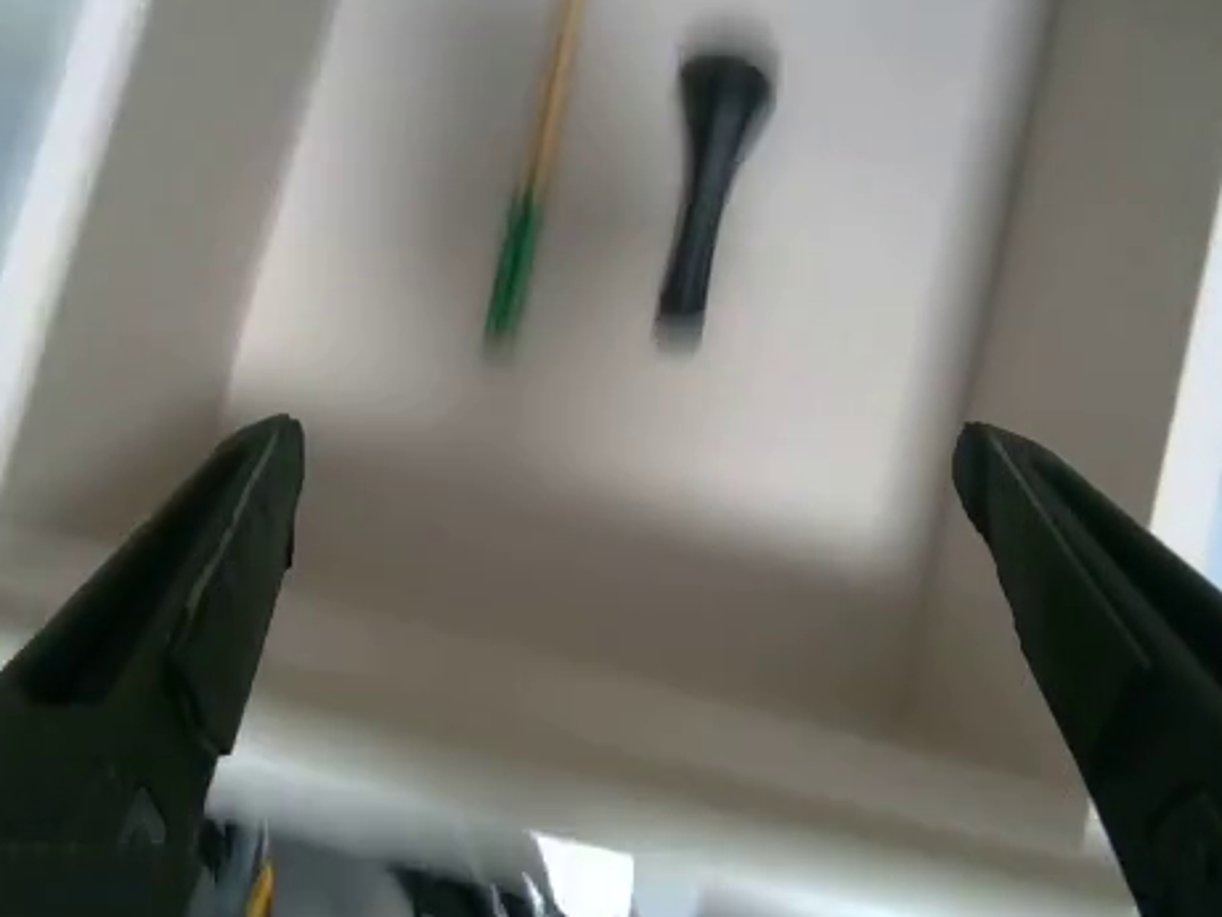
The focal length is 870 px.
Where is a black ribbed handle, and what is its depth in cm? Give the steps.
Position in the image: (724, 88)
Endpoints: (706, 303), (729, 55)
Apparent size = sqrt((729 - 706)^2 + (303 - 55)^2) = 249 px
True size ≈ 11.2 cm
Distance = focal length * true size / apparent size = 870 * 11.2 / 249 = 39.1 cm
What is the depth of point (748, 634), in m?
0.399
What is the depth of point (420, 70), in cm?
40.2
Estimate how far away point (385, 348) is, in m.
0.400
